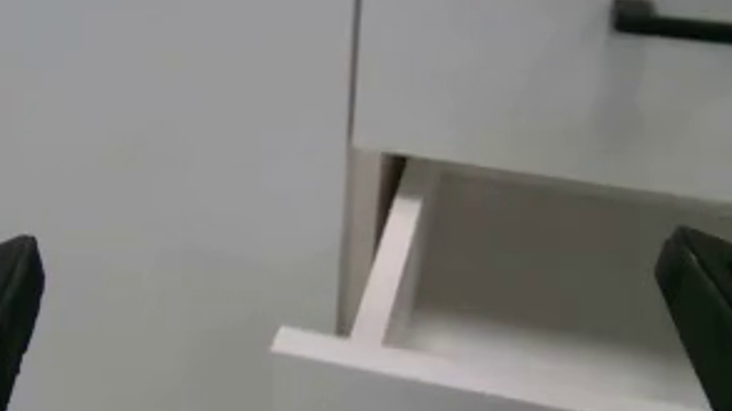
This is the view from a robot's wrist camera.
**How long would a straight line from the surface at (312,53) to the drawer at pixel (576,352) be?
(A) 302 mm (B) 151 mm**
A

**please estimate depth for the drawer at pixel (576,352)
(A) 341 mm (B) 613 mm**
B

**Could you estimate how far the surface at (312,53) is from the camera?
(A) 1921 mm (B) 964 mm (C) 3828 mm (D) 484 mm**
D

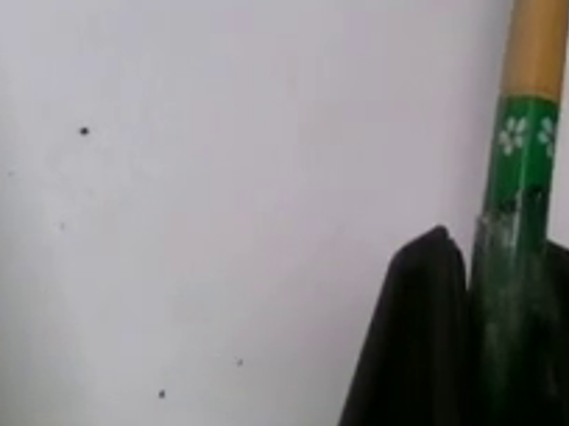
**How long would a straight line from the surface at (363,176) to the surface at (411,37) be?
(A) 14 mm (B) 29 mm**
B

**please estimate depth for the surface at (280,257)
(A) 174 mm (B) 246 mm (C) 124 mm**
A

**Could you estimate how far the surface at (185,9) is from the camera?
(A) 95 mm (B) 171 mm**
B

